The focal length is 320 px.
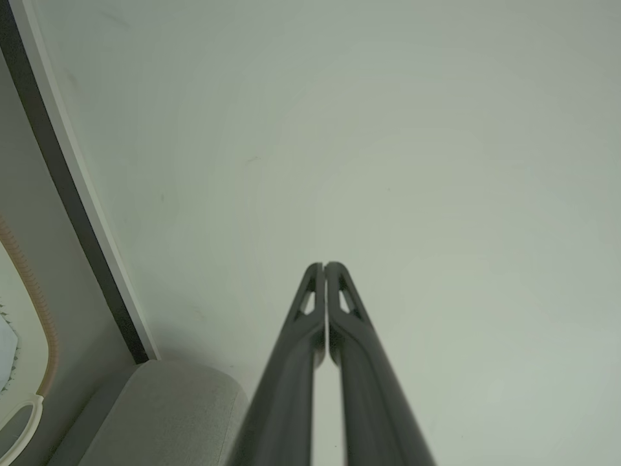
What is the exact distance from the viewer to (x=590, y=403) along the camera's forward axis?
82.7 cm

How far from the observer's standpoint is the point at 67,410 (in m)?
0.604

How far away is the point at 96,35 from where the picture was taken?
0.471 meters

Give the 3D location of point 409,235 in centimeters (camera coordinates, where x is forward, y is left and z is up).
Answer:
(61.2, -19.4, -0.6)

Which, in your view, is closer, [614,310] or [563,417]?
[614,310]

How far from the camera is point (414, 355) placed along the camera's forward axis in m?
0.776

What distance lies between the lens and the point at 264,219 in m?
0.611

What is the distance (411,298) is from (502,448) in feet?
2.471

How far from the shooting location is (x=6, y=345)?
15.44 inches

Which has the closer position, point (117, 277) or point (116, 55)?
point (116, 55)

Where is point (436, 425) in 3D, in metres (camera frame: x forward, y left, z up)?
(0.924, -0.389, -0.592)

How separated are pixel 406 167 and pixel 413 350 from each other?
18.55 inches

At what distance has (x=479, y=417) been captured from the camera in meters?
0.893

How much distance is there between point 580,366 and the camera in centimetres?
75.6

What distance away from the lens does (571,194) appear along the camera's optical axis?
54.9cm

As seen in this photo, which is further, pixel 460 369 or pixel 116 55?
pixel 460 369

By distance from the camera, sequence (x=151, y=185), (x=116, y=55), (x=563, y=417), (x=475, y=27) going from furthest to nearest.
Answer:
1. (x=563, y=417)
2. (x=151, y=185)
3. (x=116, y=55)
4. (x=475, y=27)

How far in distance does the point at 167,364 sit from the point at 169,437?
175 mm

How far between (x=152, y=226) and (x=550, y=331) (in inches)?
36.01

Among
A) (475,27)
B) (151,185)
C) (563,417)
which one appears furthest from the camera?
(563,417)

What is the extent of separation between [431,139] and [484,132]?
0.085 metres

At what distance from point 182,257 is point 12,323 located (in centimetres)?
30.1

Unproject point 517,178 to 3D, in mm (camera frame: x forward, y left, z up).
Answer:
(544, -363, 95)
